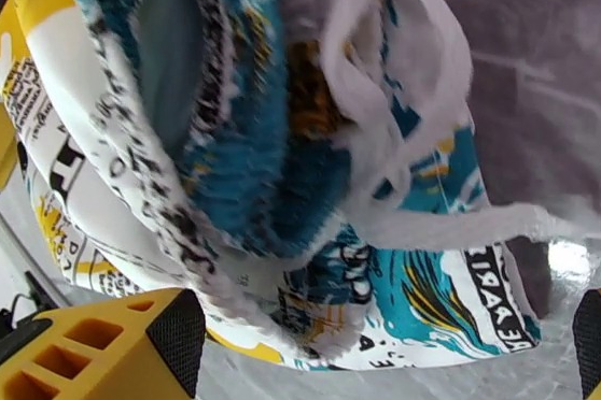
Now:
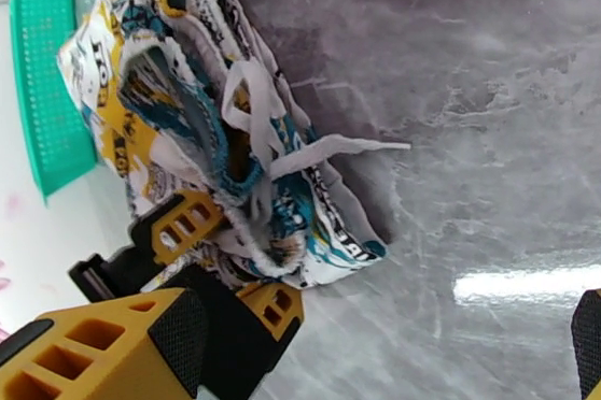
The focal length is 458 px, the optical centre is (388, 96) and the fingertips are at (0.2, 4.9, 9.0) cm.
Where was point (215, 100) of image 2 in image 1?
[292, 26]
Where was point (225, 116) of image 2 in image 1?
[335, 80]
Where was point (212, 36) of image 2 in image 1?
out of view
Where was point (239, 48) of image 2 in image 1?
out of view
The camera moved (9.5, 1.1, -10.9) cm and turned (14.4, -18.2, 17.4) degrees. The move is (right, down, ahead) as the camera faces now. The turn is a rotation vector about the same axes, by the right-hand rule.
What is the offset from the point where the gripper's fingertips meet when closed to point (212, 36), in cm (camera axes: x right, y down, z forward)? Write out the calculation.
In image 1: out of view, so can't triangulate
Estimated depth: about 21.0 cm
Right of the camera: about -8.6 cm
Down from the camera: about -3.0 cm
Offset = (right, down, depth) - fingertips = (-8.6, -3.0, 21.0) - (0.2, 4.9, 9.0) = (-8.8, -7.9, 12.0) cm
Between the fingers? no
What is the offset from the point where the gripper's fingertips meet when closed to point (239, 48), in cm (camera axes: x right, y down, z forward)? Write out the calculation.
In image 1: out of view, so can't triangulate
Estimated depth: about 21.0 cm
Right of the camera: about -7.1 cm
Down from the camera: about -2.3 cm
Offset = (right, down, depth) - fingertips = (-7.1, -2.3, 21.0) - (0.2, 4.9, 9.0) = (-7.3, -7.2, 12.0) cm
Between the fingers? no
